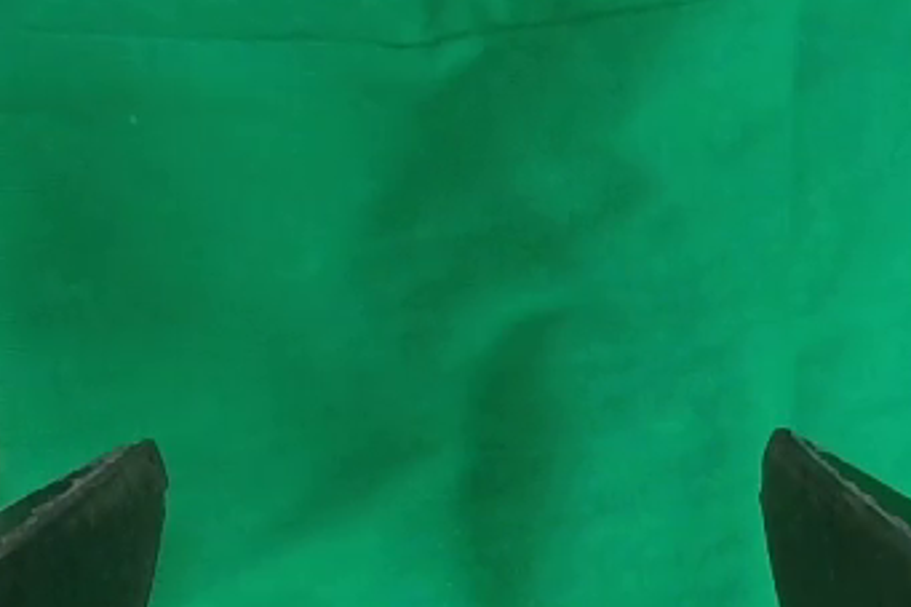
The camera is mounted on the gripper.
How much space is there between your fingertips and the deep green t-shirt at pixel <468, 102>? Roughly 60 mm
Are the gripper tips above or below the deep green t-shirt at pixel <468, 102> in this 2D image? Below
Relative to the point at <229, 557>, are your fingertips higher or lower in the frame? Higher
